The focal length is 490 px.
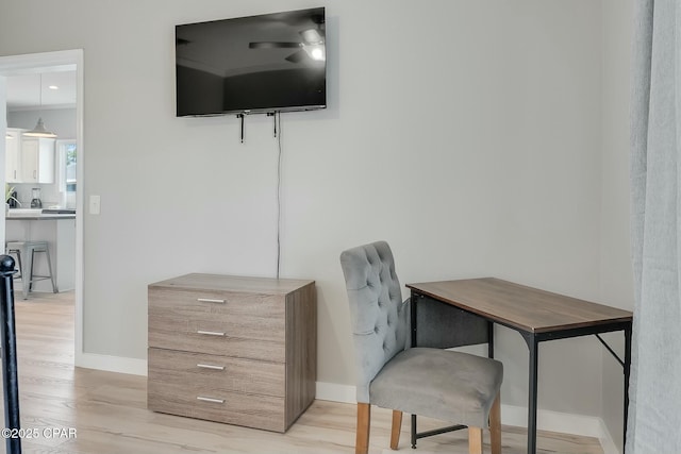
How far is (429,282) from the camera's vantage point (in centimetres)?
255

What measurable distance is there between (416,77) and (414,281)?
3.61ft

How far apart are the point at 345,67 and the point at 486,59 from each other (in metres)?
0.76

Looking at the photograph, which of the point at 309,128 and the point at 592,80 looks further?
the point at 309,128

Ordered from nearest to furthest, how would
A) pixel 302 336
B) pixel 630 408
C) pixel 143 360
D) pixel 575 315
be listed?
pixel 630 408 → pixel 575 315 → pixel 302 336 → pixel 143 360

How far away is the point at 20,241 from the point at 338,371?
4781 millimetres

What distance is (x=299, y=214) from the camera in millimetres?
2812

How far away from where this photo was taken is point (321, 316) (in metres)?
2.80

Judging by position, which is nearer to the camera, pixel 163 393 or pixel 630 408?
pixel 630 408

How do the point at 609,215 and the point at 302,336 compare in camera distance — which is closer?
the point at 609,215

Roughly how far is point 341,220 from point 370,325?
0.94 m

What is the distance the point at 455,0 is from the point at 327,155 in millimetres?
1055

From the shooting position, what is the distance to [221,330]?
8.06ft

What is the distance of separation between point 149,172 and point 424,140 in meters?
1.73

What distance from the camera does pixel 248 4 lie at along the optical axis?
9.46 ft

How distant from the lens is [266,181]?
287 centimetres

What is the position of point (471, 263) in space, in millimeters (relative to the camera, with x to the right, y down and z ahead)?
(690, 190, 2549)

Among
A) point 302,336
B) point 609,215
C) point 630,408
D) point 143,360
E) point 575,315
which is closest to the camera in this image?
point 630,408

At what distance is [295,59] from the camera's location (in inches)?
105

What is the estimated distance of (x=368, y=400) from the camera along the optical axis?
188cm

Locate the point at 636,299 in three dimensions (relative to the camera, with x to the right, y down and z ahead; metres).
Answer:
(0.72, 0.18, 1.19)

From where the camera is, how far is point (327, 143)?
108 inches

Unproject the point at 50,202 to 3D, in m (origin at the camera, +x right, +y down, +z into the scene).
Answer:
(-5.20, -0.44, 8.70)
